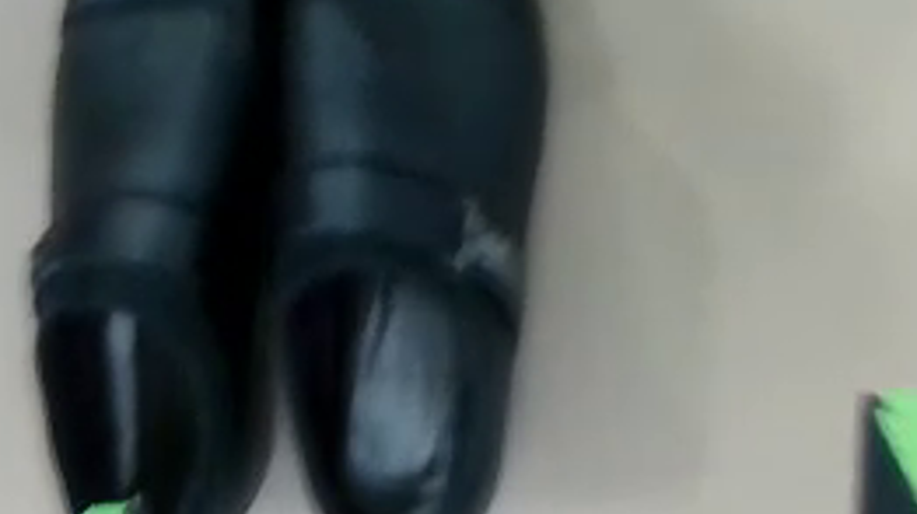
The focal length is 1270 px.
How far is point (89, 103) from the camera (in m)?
0.429
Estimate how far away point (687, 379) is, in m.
0.461
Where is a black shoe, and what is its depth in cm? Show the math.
Position in the image: (414, 22)
Opposite edges: (284, 172), (532, 178)
Apparent span = √((532 − 284)² + (178 − 172)²) = 248 px
True span ≈ 8.3 cm
Depth = focal length × true span ÷ apparent span = 1270 × 8.3 ÷ 248 = 42.5 cm
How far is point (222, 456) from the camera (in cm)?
41.8
